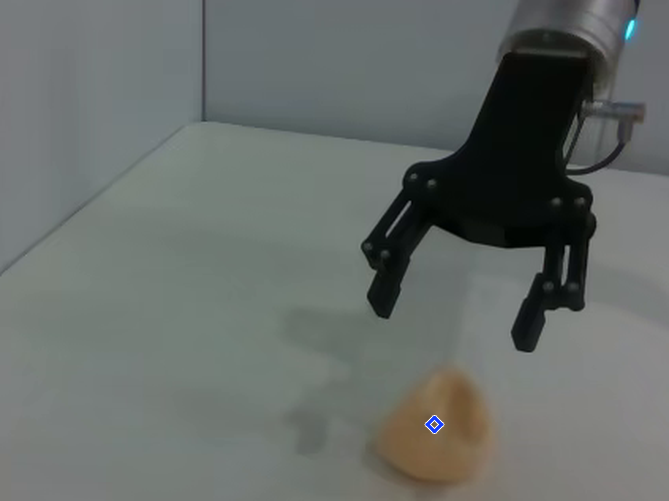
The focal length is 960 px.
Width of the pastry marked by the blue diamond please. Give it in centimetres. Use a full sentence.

The real-world width of the pastry marked by the blue diamond is close to 5.1 centimetres.

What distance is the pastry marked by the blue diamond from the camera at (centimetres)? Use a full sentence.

The estimated depth of the pastry marked by the blue diamond from the camera is 47.9 centimetres.

